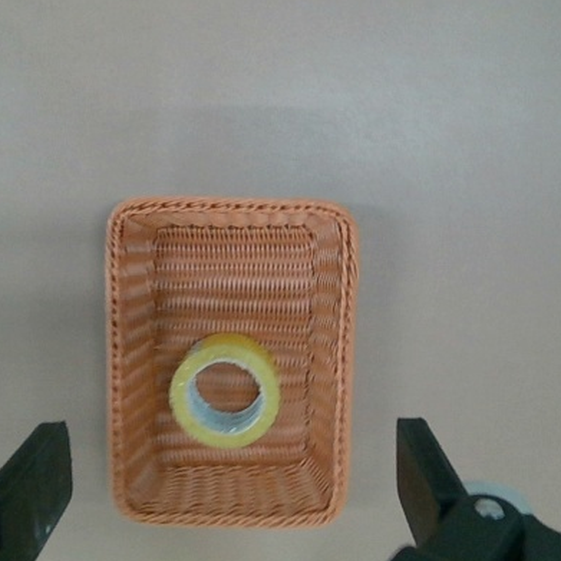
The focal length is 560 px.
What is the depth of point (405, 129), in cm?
58.5
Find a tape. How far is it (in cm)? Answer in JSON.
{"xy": [214, 426], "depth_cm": 58.8}
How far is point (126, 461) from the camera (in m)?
0.579
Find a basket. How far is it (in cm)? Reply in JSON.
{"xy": [198, 267], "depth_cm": 60.2}
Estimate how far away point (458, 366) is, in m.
0.614
